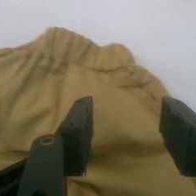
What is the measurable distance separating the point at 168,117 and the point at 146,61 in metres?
0.153

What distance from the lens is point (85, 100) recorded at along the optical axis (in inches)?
4.08

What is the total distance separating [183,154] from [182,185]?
10.4cm

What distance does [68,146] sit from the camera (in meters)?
0.073

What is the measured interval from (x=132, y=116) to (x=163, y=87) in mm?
54

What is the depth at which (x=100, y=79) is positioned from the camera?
0.666 ft

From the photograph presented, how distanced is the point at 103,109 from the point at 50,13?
186 mm

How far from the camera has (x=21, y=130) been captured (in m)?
0.178

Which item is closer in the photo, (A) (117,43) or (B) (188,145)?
(B) (188,145)

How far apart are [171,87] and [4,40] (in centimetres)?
23.4

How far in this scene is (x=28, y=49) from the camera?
22.0 cm

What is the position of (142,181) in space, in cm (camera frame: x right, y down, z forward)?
(4.0, 7.4, 15.5)

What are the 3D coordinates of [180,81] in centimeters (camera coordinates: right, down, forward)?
(10.2, -2.1, 21.2)

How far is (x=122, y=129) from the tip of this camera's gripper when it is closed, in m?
0.062

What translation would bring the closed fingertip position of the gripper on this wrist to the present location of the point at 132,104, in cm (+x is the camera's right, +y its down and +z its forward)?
(2.0, 0.1, 7.5)

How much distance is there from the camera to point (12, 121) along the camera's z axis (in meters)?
0.182

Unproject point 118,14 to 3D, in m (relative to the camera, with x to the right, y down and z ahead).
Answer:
(0.032, -0.129, 0.270)

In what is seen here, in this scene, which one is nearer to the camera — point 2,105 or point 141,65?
point 2,105

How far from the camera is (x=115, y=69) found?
20.8 cm

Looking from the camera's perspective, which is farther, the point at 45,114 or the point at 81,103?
the point at 45,114

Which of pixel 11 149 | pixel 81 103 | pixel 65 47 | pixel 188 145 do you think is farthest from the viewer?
pixel 65 47

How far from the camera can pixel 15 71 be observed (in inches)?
8.01

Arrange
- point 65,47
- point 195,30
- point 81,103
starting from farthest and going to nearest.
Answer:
1. point 195,30
2. point 65,47
3. point 81,103

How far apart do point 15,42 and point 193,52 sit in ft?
0.806

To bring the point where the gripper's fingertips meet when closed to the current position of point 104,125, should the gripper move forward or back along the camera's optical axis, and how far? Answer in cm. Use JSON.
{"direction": "forward", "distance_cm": 6.0}

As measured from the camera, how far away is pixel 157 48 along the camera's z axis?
23.7 cm

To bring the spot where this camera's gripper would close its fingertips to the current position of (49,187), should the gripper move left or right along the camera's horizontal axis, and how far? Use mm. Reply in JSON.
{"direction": "left", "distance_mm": 30}
